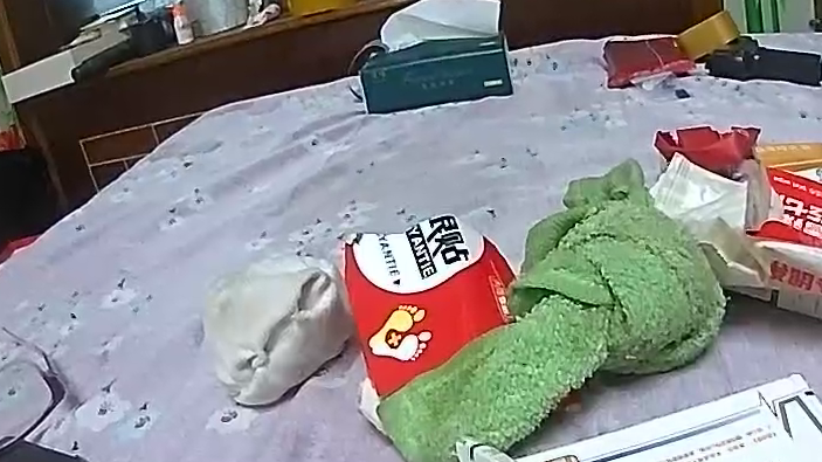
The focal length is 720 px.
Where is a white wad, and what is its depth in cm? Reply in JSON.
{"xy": [274, 326], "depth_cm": 27.1}
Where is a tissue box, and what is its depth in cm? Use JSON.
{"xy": [437, 69], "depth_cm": 66.5}
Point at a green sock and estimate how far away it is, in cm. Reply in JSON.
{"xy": [578, 315], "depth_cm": 23.0}
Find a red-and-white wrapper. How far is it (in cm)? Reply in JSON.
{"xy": [426, 309], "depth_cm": 26.6}
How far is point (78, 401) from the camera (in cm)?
32.5
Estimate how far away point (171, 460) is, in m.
0.273
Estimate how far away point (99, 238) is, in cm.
52.8
